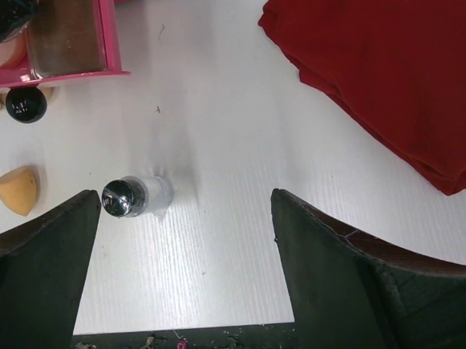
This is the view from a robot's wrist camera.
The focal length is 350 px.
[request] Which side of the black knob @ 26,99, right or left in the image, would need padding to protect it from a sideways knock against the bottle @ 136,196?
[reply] Right
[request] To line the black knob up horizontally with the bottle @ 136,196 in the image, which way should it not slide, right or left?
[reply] Left
